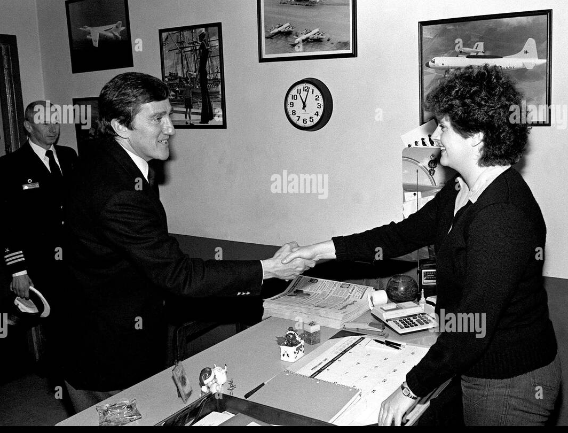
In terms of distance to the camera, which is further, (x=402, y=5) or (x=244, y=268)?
(x=402, y=5)

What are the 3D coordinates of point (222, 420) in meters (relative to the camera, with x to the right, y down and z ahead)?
(-0.19, 0.63, 1.78)

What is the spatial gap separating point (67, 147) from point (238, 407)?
3.06 metres

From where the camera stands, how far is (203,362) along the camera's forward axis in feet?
7.22

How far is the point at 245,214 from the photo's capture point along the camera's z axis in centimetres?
375

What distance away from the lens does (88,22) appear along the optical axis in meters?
4.27

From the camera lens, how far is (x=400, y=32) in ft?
9.87

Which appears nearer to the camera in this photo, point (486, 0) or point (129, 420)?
point (129, 420)

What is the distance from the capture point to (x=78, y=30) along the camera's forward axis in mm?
4348

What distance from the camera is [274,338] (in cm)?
243

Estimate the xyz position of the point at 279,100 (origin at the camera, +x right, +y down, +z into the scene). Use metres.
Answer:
(-0.03, -0.70, 3.48)

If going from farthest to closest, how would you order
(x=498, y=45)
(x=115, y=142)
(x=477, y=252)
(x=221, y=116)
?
(x=221, y=116)
(x=498, y=45)
(x=115, y=142)
(x=477, y=252)

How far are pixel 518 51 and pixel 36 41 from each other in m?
3.68

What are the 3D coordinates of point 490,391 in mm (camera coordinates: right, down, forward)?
(651, 552, 1813)

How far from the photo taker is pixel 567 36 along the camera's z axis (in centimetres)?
261

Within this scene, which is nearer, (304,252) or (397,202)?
(304,252)

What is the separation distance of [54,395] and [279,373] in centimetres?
266

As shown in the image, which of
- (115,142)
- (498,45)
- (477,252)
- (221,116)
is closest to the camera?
(477,252)

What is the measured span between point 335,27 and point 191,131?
4.11 ft

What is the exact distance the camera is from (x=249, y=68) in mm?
3557

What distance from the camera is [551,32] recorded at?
2.64 m

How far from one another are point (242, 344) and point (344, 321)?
45 cm

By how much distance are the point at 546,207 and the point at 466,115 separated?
1.26 meters
